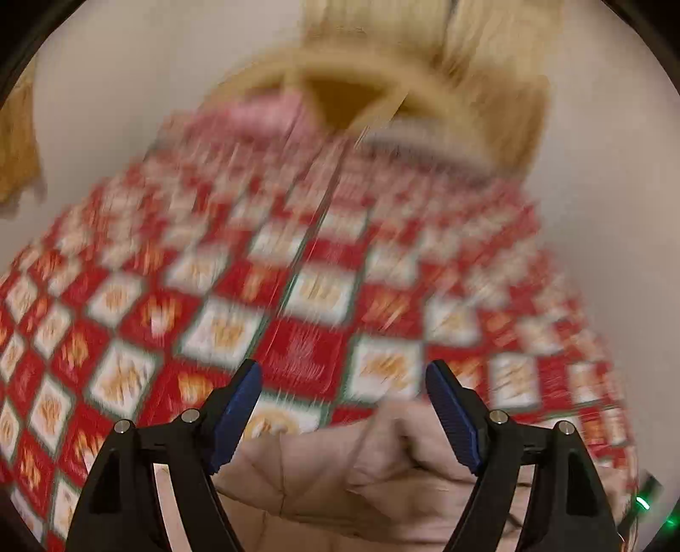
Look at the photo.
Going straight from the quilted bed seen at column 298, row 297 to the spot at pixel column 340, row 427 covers 17cm.
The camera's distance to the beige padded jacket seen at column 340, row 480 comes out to 18cm.
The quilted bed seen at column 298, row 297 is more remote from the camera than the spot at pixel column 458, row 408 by 25cm.
